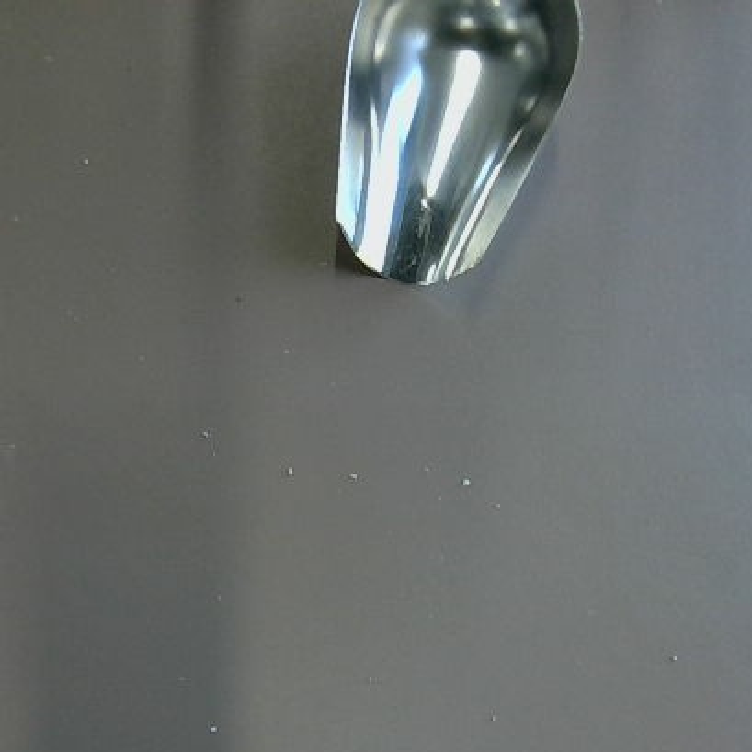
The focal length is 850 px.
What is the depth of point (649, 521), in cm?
38.7
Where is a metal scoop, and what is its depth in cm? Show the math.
Location: (456, 87)
Edges: (341, 130), (538, 145)
Span in pixels = sqrt((538 - 341)**2 + (145 - 130)**2) = 198 px
Physical span ~ 8.6 cm
Distance from the camera = focal length * physical span / span in pixels = 850 * 8.6 / 198 = 36.9 cm
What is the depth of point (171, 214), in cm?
40.0
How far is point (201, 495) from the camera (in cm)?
39.1
